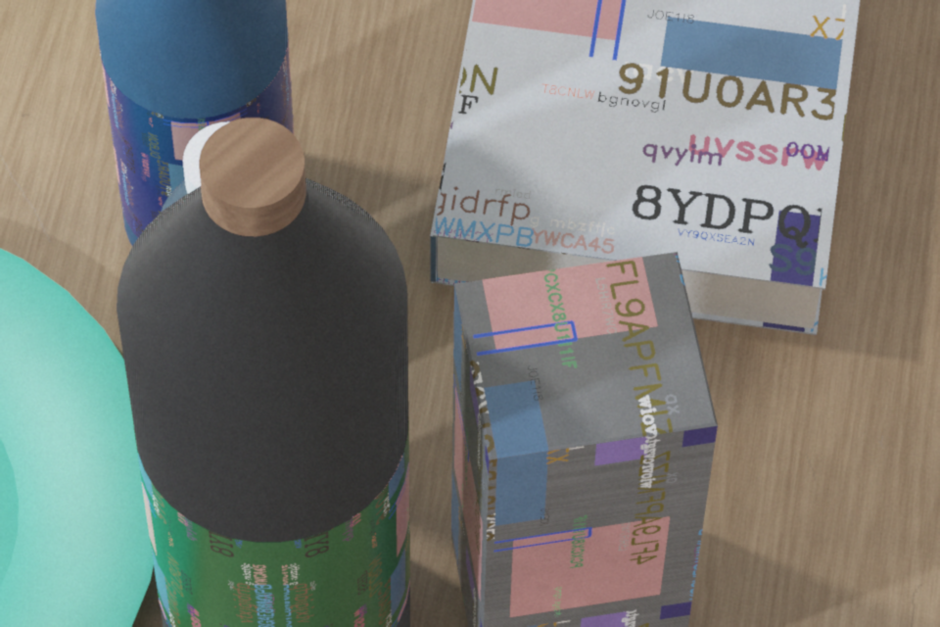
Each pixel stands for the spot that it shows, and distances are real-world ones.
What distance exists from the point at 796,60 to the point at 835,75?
0.02 m

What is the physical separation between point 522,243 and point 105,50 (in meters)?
0.18

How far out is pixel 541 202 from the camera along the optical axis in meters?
1.37

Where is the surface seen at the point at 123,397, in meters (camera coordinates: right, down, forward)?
(-0.126, 0.030, 1.355)

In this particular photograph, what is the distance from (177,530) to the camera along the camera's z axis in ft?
3.90

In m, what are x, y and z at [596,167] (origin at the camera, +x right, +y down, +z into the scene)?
(0.047, -0.054, 1.380)

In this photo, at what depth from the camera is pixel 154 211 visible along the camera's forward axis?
4.446ft

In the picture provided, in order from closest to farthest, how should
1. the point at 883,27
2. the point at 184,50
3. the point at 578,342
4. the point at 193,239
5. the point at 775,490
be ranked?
the point at 193,239, the point at 578,342, the point at 184,50, the point at 775,490, the point at 883,27

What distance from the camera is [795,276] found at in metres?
1.36

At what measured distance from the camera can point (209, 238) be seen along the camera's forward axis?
1.07 metres

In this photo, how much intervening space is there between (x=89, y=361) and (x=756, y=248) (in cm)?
24.8

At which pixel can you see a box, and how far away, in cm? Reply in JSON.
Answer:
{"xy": [580, 446], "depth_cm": 115.6}

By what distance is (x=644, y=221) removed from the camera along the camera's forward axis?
136.8 centimetres

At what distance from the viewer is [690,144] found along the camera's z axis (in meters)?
1.39

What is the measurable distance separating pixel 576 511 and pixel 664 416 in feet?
0.18

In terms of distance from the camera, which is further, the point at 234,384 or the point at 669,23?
the point at 669,23

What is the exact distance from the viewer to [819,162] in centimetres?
138.2

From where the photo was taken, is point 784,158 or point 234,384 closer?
point 234,384
